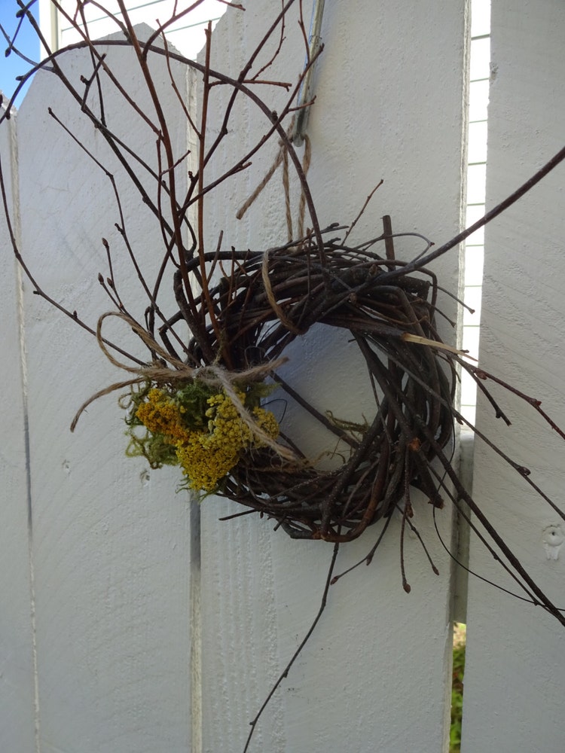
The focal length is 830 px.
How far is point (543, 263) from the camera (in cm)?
55.6
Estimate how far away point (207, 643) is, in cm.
72.3
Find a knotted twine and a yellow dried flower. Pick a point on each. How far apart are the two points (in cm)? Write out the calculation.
Knotted twine: pixel (186, 374), depth: about 56.9 cm
Yellow dried flower: pixel (203, 442), depth: about 56.2 cm
Offset in the image plane: about 4.8 cm
Depth offset = 56.9 - 56.2 = 0.7 cm
Distance = sqrt(offset in the image plane^2 + depth offset^2) = sqrt(4.8^2 + 0.7^2) = 4.9 cm
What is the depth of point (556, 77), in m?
0.537
